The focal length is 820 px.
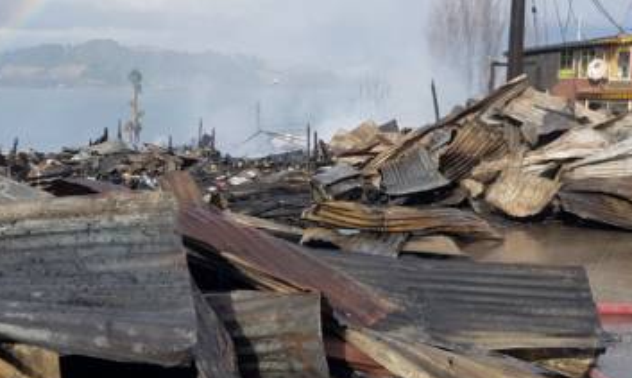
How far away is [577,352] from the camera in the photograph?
4.47m

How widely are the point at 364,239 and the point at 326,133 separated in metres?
41.4

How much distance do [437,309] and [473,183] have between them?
8827 mm

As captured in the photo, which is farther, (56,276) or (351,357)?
(351,357)

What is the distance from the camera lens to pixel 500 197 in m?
12.8

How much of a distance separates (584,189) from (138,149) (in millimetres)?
10113

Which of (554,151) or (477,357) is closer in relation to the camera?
(477,357)

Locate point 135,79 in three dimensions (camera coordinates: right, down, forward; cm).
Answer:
(-762, -459, 3427)

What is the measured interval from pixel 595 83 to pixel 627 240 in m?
25.5

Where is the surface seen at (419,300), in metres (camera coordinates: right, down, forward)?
(0.57, 0.62, 4.56)

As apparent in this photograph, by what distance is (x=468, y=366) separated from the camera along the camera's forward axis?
383cm

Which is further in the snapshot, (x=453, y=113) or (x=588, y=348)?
(x=453, y=113)

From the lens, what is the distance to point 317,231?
303 inches

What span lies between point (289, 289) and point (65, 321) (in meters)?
1.45

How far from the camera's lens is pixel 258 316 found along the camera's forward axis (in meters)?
3.51

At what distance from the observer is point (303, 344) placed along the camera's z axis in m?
3.41

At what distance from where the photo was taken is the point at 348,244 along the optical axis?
24.9 ft

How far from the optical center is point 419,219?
876 cm

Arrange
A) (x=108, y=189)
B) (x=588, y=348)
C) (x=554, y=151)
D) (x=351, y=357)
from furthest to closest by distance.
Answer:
(x=554, y=151)
(x=108, y=189)
(x=588, y=348)
(x=351, y=357)

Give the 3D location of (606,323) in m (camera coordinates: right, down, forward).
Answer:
(2.53, 1.18, 7.28)

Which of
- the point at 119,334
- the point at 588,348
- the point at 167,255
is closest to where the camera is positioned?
the point at 119,334

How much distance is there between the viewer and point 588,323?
4.56m

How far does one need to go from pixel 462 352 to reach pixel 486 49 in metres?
54.5
